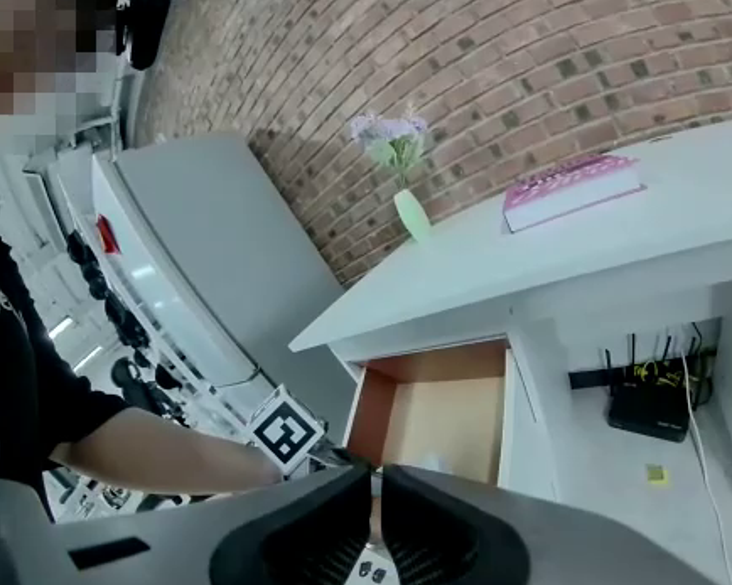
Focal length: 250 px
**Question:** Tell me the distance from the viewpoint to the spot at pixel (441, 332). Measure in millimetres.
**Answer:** Looks like 333 mm.

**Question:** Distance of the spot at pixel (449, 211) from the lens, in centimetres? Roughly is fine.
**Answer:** I'd say 81 cm.

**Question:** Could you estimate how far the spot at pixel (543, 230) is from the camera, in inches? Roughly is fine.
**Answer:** 10 in.

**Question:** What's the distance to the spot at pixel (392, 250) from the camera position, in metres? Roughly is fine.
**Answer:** That's 0.99 m.

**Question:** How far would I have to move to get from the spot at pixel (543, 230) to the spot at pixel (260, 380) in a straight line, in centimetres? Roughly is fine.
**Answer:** Just about 79 cm.

